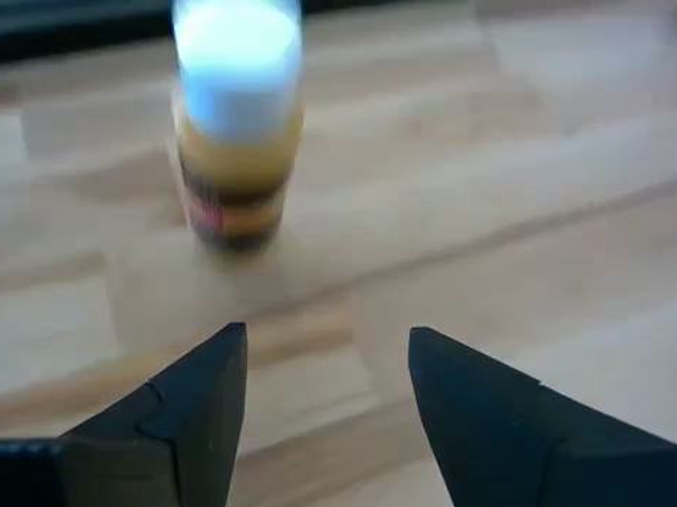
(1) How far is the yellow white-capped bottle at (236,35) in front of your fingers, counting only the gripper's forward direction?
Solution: 10 mm.
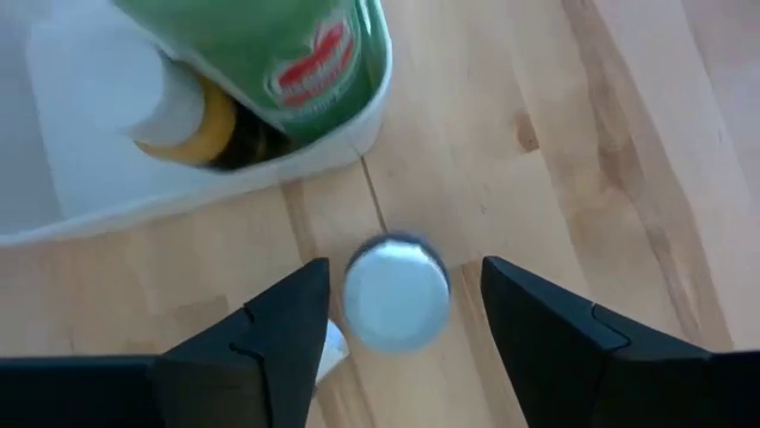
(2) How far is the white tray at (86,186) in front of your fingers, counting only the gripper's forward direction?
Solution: 100 mm.
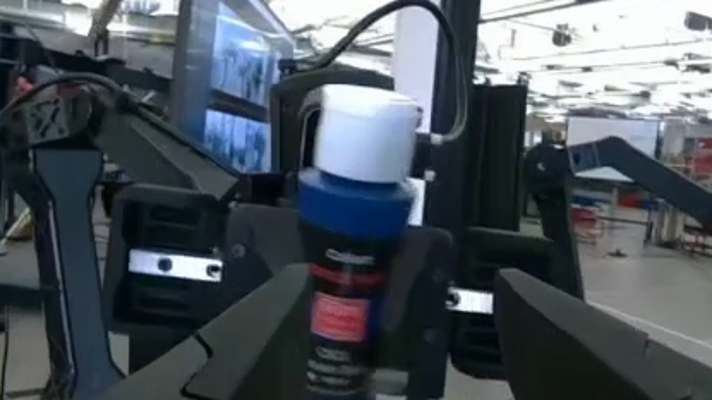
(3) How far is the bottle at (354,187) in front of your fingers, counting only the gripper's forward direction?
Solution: 38 mm.
